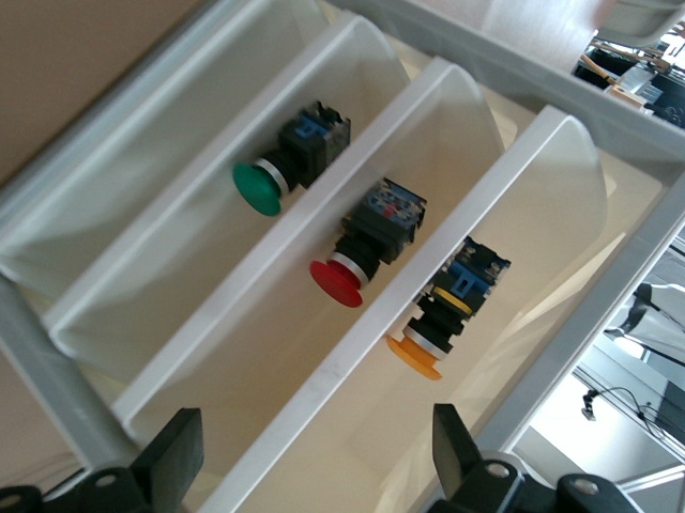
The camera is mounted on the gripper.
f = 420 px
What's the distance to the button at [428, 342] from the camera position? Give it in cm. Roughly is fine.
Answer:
Roughly 23 cm
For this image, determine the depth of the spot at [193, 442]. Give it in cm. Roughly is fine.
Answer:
Roughly 14 cm
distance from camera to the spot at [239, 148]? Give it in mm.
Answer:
Roughly 240 mm
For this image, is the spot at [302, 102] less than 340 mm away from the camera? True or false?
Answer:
True
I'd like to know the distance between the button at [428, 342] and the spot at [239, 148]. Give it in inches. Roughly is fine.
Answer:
Roughly 6 in
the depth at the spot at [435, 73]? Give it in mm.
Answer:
Roughly 225 mm
